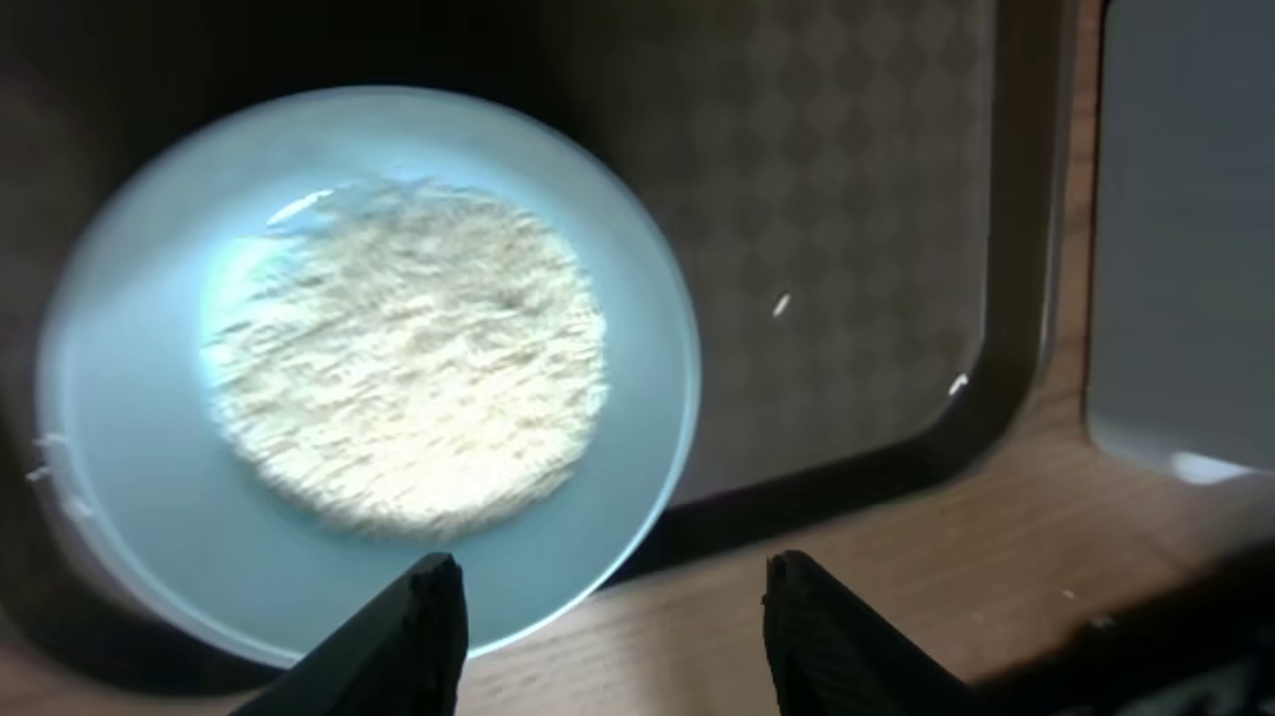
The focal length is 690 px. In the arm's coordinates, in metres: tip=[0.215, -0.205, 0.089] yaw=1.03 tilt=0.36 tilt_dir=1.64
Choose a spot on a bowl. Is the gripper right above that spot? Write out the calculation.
Bowl: at (255, 576)
Where the gripper would land: (508, 398)
Offset right in the image: about -0.059 m
Offset up in the image: about -0.028 m
Image right, in the arm's axes = (cos(yaw), sin(yaw)) = (cos(1.03), sin(1.03)) = (0.515, 0.857)
Image up, in the arm's axes = (-sin(yaw), cos(yaw)) = (-0.857, 0.515)
Move = offset right * image right + offset up * image up = -0.059 * (0.515, 0.857) + (-0.028) * (-0.857, 0.515) = (-0.006, -0.065) m
Goal = tip + move = (0.215, -0.205) + (-0.006, -0.065) = (0.209, -0.270) m
Length of the move = sqrt((-0.006)^2 + (-0.065)^2) = 0.065 m
Lined up (within 0.02 m)? 0.065 >= 0.02, so no
